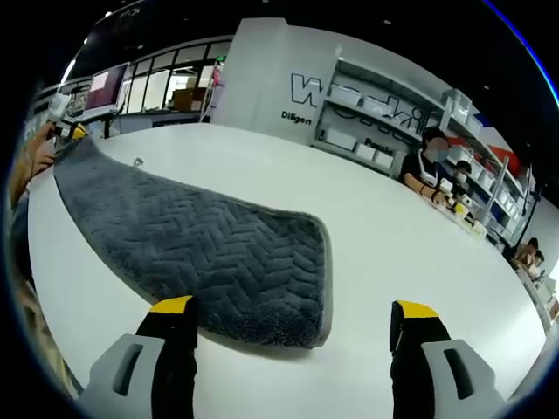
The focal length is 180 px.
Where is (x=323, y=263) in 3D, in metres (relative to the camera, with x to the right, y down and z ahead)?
(0.024, 0.033, 0.128)

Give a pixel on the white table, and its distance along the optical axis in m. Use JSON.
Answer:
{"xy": [393, 236], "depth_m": 0.316}

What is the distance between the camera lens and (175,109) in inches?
95.22

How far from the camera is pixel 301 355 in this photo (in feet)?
0.357

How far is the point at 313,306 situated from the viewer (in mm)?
94

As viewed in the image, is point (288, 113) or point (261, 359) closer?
point (261, 359)

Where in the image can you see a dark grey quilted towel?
[201, 249]

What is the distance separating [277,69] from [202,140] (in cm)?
236.4

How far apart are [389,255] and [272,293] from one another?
225 mm

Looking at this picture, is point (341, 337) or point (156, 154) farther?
point (156, 154)

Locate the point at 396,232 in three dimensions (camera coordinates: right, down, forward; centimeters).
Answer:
(22.1, 3.2, 33.5)

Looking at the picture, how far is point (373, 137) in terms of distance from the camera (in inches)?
89.19

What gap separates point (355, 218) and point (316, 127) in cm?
239.8

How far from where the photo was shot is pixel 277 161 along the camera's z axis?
1.759 ft

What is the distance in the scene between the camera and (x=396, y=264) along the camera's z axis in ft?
0.787

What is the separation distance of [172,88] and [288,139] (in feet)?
9.857

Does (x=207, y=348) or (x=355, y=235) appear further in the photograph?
(x=355, y=235)

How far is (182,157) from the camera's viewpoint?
0.389m

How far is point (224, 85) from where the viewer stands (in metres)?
2.111
